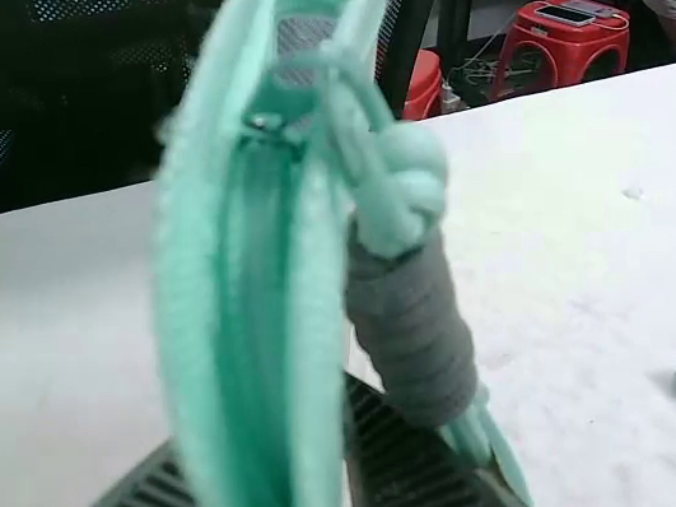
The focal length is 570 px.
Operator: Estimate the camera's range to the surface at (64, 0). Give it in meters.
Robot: About 0.462 meters.
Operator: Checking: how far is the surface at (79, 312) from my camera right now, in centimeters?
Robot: The camera is 34.1 centimeters from the surface at (79, 312).
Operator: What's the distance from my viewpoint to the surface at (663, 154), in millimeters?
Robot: Roughly 466 millimeters from the viewpoint.
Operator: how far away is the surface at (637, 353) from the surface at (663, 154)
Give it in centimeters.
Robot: Straight line: 22.5 centimeters.
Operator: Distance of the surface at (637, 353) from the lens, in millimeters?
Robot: 312 millimeters, roughly.
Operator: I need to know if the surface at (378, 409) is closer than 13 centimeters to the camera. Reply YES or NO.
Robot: NO
